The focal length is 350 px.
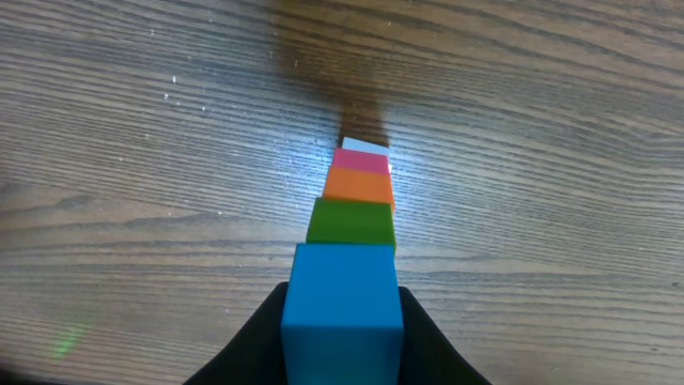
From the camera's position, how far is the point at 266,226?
22.0cm

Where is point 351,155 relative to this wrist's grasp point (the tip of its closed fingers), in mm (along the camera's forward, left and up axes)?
(55, -4, 48)

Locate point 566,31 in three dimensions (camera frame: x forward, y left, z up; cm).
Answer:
(16.3, -10.7, 7.8)

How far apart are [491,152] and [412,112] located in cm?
5.0

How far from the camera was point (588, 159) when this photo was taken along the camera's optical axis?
0.625 feet

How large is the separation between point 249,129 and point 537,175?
0.163 m

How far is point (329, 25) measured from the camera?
168 millimetres

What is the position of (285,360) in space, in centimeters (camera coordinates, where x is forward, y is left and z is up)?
(6.5, 1.0, -3.1)

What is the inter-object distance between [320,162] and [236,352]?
5.65 inches

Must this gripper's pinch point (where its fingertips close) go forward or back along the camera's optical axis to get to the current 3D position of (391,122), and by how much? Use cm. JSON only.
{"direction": "forward", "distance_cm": 8.8}

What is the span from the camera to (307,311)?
0.246ft

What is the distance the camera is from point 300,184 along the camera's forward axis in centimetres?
20.6

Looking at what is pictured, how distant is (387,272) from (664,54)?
185 millimetres

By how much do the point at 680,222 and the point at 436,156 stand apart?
15.1 cm

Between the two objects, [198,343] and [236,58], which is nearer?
[236,58]

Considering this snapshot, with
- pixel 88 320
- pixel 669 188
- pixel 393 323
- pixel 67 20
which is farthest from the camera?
pixel 88 320

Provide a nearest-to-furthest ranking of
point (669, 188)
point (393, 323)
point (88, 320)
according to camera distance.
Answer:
point (393, 323) < point (669, 188) < point (88, 320)

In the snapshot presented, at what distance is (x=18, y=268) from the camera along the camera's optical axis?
0.808ft

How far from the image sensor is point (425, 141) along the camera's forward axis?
19.1 cm

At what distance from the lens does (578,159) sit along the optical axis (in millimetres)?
191

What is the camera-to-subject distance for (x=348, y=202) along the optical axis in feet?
0.381

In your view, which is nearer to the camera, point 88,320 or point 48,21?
point 48,21

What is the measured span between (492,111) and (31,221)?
0.291 m

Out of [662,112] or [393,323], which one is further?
[662,112]

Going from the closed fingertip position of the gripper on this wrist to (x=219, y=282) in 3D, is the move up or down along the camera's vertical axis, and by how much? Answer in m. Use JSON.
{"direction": "down", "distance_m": 0.030}

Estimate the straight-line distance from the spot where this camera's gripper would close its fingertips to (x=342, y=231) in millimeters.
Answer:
20

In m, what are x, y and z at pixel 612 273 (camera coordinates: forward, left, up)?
(0.222, -0.174, -0.049)
